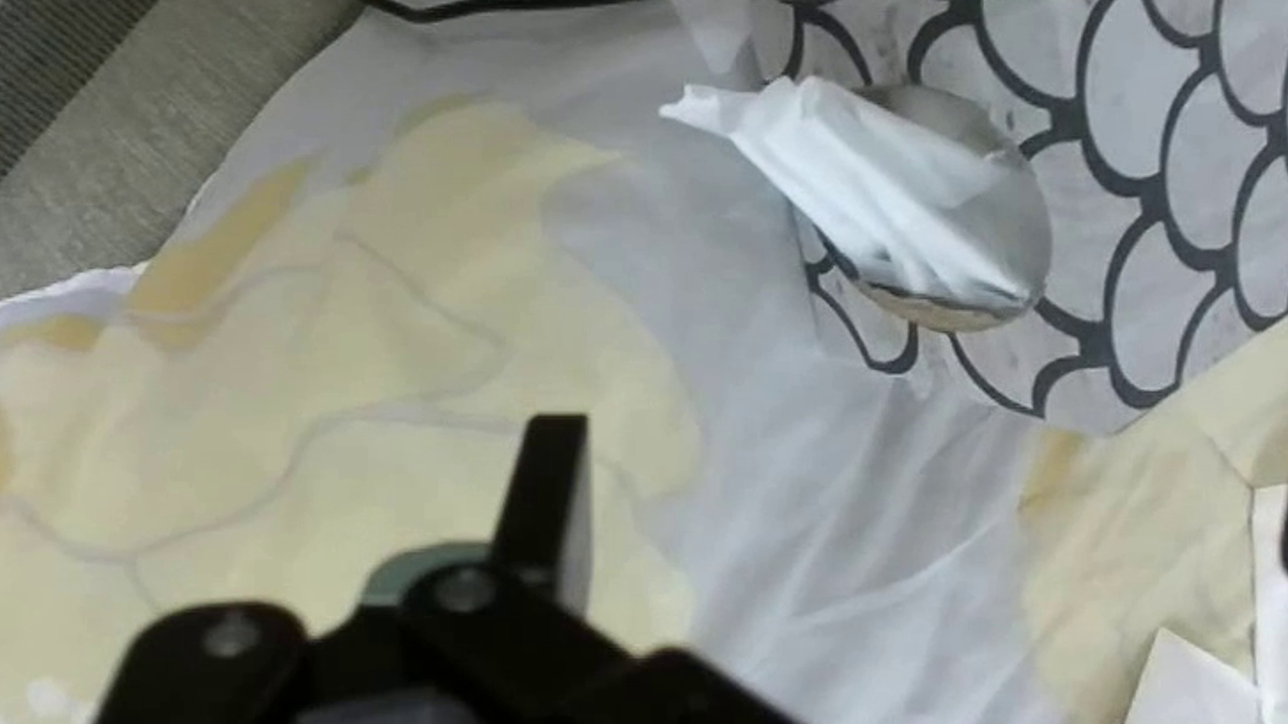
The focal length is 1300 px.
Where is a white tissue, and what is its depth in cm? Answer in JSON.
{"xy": [885, 179], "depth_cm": 30.8}
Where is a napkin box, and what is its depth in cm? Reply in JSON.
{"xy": [1193, 105], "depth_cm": 31.2}
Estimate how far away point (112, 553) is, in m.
0.385
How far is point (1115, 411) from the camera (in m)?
0.318
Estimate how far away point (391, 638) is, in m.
0.113
